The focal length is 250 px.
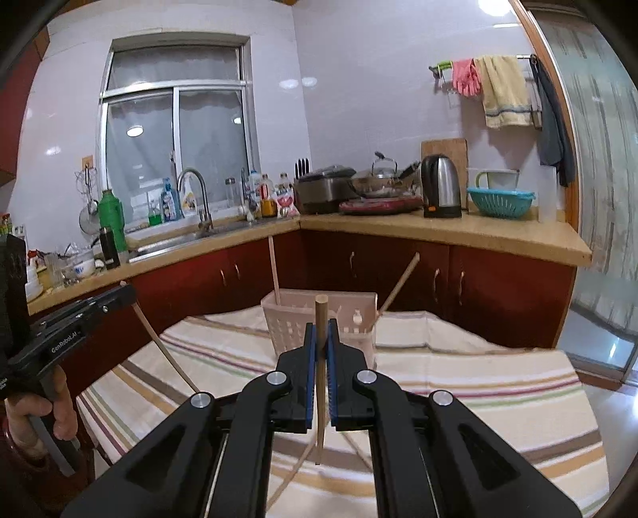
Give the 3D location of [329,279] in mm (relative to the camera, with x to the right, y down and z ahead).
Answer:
(42, 49, 1089)

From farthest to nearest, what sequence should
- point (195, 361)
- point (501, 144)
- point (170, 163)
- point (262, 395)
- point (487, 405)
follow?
1. point (170, 163)
2. point (501, 144)
3. point (195, 361)
4. point (487, 405)
5. point (262, 395)

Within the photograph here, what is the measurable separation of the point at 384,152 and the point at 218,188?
1114 mm

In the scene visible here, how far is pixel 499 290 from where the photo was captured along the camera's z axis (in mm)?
524

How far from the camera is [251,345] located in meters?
0.528

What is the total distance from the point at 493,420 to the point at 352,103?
170.0cm

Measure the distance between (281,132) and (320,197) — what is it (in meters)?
0.812

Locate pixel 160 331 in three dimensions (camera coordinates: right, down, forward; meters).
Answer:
(-0.627, 0.246, 0.791)

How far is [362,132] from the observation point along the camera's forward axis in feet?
4.429

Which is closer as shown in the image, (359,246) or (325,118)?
(359,246)

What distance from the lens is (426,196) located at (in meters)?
0.777

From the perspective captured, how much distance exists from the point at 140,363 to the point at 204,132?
1564 mm

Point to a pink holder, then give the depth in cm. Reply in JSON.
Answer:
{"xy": [287, 323], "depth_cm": 38.5}

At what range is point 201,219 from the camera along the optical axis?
1.236 metres

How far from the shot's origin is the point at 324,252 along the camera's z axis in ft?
3.476

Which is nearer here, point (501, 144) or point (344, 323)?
point (344, 323)

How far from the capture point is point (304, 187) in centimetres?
121.8

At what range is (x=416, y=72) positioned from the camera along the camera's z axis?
0.922 metres
